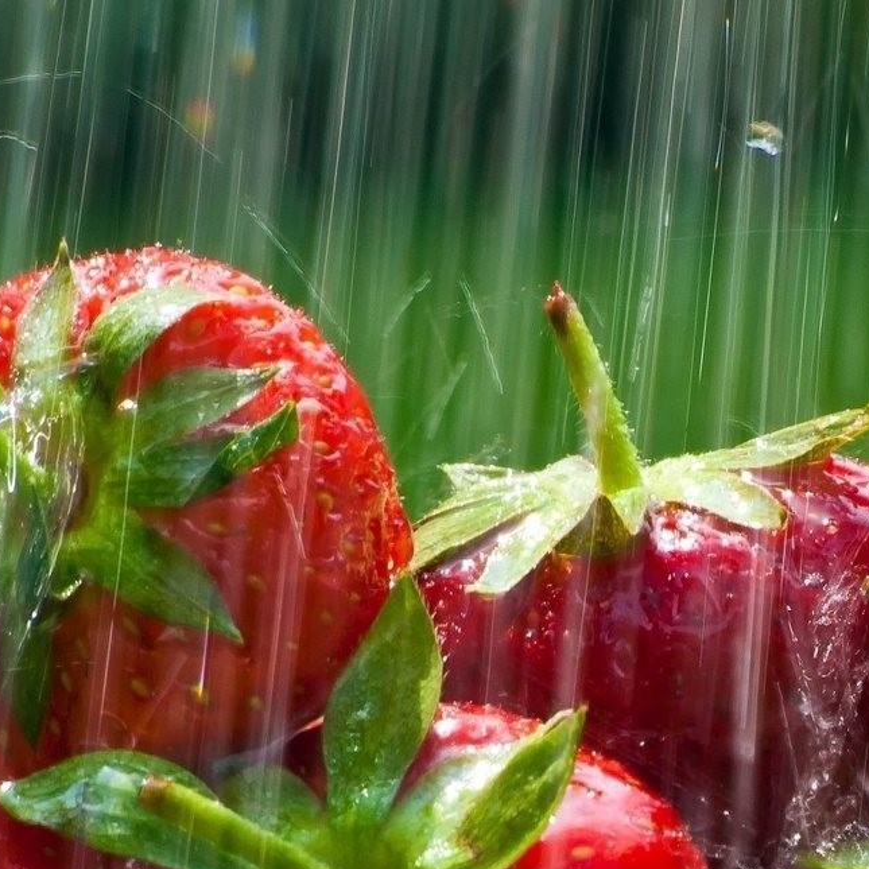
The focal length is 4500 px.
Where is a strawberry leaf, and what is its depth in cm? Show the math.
Pixel: (381, 712)
Endpoints: (346, 831), (415, 582)
Apparent span = √((415 − 346)² + (831 − 582)²) = 258 px
Actual span ≈ 1.5 cm
Depth = focal length × actual span ÷ apparent span = 4500 × 1.5 ÷ 258 = 26.2 cm
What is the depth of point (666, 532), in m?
0.285
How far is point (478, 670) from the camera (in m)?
0.283
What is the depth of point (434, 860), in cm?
25.5
